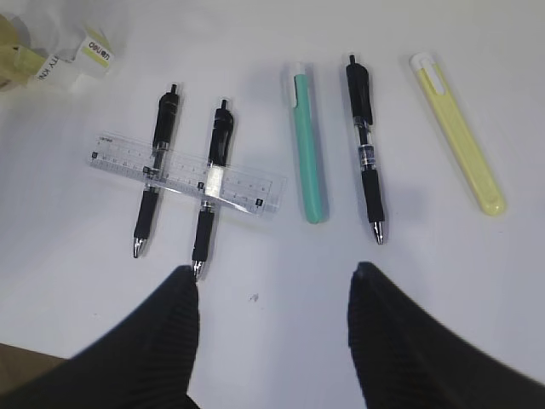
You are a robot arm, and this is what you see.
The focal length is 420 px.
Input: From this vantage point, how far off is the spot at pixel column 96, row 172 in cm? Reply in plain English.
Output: The z-distance from the camera to the spot at pixel column 96, row 172 is 36.4 cm.
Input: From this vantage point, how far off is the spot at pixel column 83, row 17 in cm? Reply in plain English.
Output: The z-distance from the camera to the spot at pixel column 83, row 17 is 39.8 cm.
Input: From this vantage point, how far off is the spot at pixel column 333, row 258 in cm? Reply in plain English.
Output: The z-distance from the camera to the spot at pixel column 333, row 258 is 30.9 cm.
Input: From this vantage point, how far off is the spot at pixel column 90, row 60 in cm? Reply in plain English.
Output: The z-distance from the camera to the spot at pixel column 90, row 60 is 36.1 cm.
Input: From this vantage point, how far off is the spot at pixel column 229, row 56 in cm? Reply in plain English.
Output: The z-distance from the camera to the spot at pixel column 229, row 56 is 35.7 cm.
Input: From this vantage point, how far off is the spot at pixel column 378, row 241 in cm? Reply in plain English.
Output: The z-distance from the camera to the spot at pixel column 378, row 241 is 29.8 cm.
